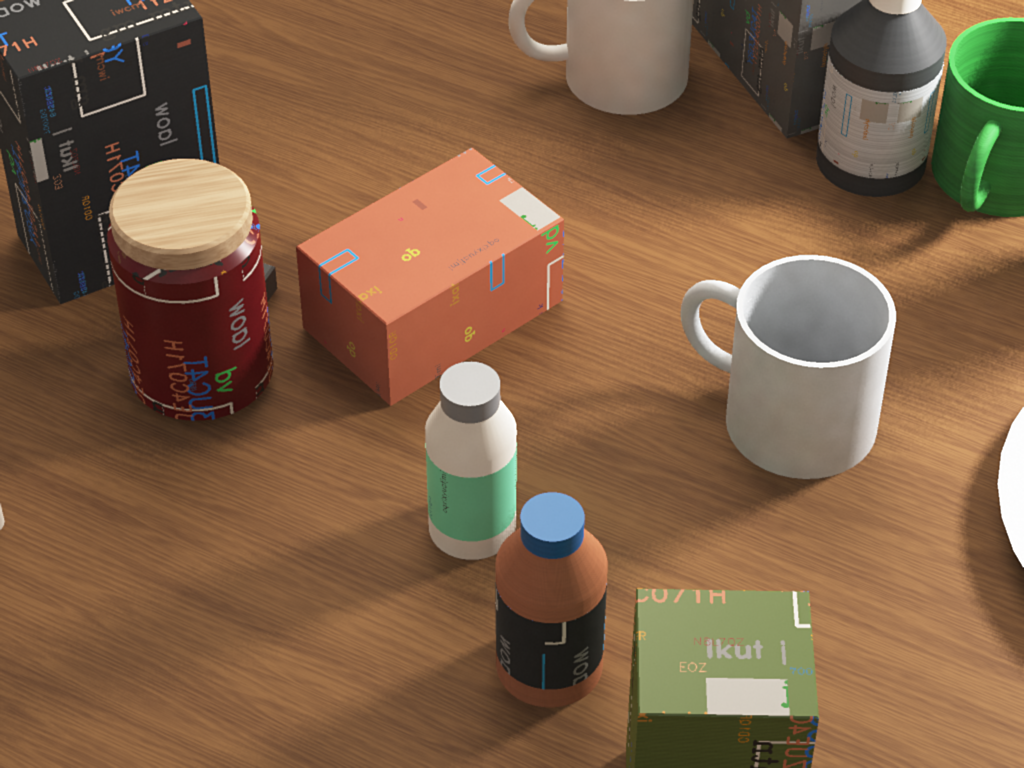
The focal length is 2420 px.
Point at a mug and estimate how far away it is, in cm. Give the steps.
Position in the image: (794, 395)
Opposite edges: (773, 262), (832, 475)
Size in pixels = sqrt((832 - 773)**2 + (475 - 262)**2) = 221 px
Real size ~ 11.9 cm
Distance from the camera = focal length * real size / size in pixels = 2420 * 11.9 / 221 = 130.3 cm
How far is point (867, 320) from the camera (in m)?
1.300
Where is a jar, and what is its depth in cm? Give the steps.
Position in the image: (190, 289)
Opposite edges: (175, 159), (204, 419)
Size in pixels = sqrt((204 - 175)**2 + (419 - 159)**2) = 262 px
Real size ~ 14.4 cm
Distance from the camera = focal length * real size / size in pixels = 2420 * 14.4 / 262 = 133.0 cm
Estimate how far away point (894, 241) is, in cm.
142.7
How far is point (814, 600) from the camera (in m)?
1.243
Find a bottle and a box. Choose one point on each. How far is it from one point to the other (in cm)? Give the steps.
Bottle: pixel (550, 604), depth ~ 113.9 cm
Box: pixel (722, 680), depth ~ 105.1 cm
Difference in the image plane ~ 7.8 cm
Depth difference = 113.9 - 105.1 = 8.8 cm
Straight-line distance = sqrt(difference in the image plane**2 + depth difference**2) = sqrt(7.8**2 + 8.8**2) = 11.8 cm
